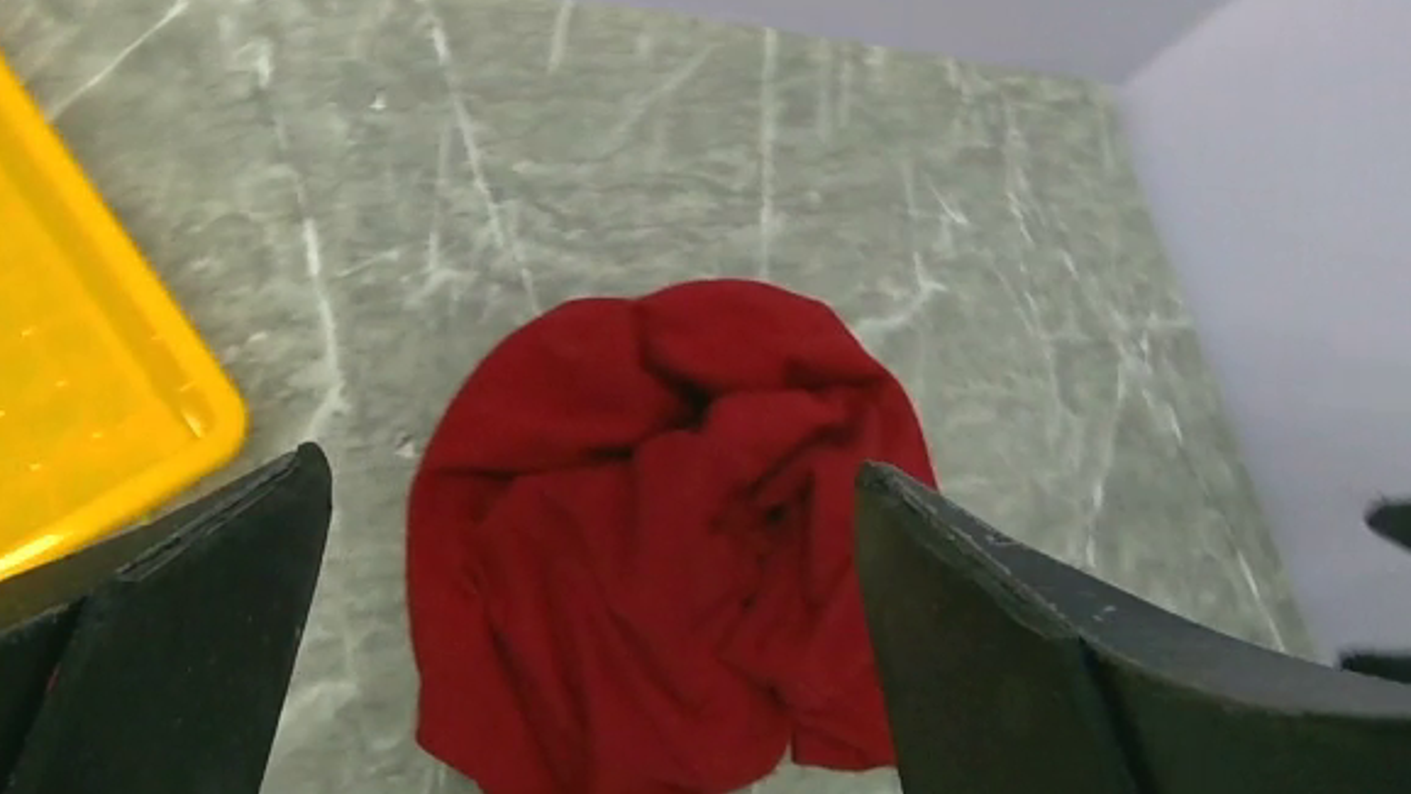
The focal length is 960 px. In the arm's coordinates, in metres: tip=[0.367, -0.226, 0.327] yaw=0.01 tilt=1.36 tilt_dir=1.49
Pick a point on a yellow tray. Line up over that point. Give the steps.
Yellow tray: at (35, 394)
Spot straight below the gripper: (325, 697)
Offset right in the image ≈ -0.138 m
Offset up in the image ≈ 0.113 m
Image right, in the arm's axes = (cos(yaw), sin(yaw)) = (cos(0.01), sin(0.01)) = (1.000, 0.010)
Image up, in the arm's axes = (-sin(yaw), cos(yaw)) = (-0.010, 1.000)
Move = offset right × image right + offset up × image up = -0.138 × (1.000, 0.010) + 0.113 × (-0.010, 1.000) = (-0.139, 0.112) m
Target = tip + move = (0.367, -0.226) + (-0.139, 0.112) = (0.228, -0.114) m
Distance to move = √((-0.139)² + 0.112²) = 0.179 m
Lined up already (within 0.02 m)? 0.179 ≥ 0.02, so no
